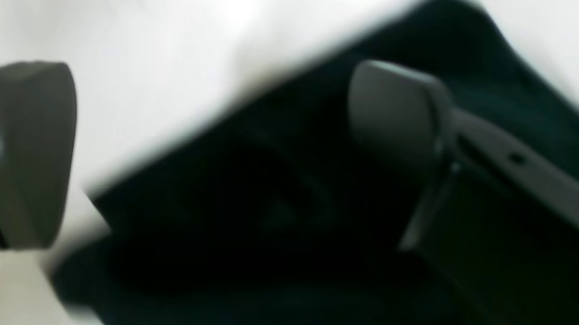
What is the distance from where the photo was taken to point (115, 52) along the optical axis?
0.22 m

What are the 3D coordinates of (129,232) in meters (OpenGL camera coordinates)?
(-0.077, -0.034, -0.207)

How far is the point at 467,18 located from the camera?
0.21 metres

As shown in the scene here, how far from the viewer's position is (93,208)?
0.21m

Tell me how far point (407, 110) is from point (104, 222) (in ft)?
0.56

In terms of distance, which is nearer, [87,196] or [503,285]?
[503,285]

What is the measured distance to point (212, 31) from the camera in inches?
8.75

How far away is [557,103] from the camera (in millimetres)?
206

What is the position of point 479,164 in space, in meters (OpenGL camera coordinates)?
(0.029, 0.000, -0.076)

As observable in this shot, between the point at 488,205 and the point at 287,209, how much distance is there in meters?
0.14

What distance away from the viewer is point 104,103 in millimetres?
220

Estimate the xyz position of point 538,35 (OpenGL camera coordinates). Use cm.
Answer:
(10.7, 5.6, -21.1)

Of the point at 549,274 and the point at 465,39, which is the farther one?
the point at 465,39

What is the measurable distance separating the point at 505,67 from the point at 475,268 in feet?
0.52

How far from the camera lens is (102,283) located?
0.20 metres

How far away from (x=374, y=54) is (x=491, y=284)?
0.15 metres

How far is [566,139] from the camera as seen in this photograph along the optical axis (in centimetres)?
20.4

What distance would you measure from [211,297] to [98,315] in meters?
0.06

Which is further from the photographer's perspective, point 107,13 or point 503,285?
point 107,13

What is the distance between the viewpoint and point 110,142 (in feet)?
0.71

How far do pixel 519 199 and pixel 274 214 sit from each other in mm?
143
